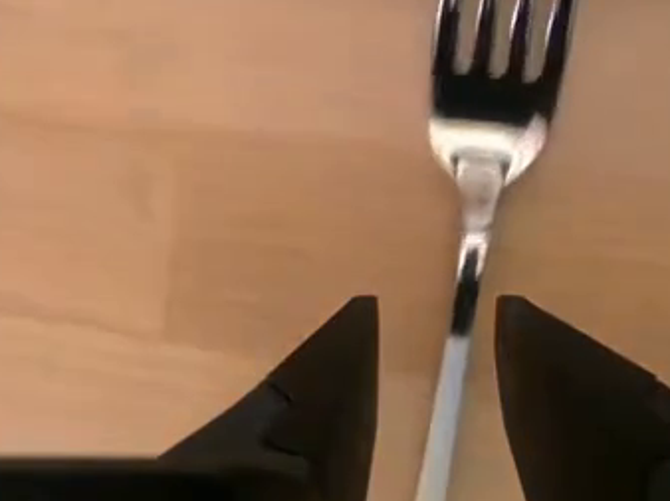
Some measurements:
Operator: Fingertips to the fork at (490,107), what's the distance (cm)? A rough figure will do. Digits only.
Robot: 4
